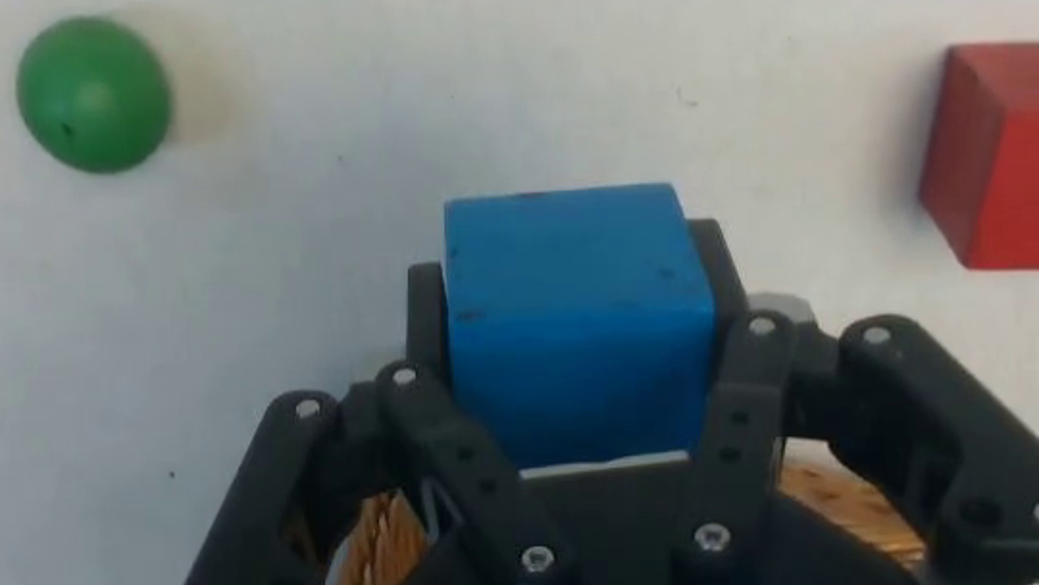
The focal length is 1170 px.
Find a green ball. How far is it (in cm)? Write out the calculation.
Location: (91, 81)
Edge pixels: (94, 18), (94, 172)
Apparent size = 172 - 18 = 154 px
Actual size: about 4.2 cm
Distance from the camera = focal length * actual size / apparent size = 1170 * 4.2 / 154 = 31.9 cm
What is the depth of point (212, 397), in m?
0.442
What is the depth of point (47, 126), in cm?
33.3
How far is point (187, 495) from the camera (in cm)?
47.4
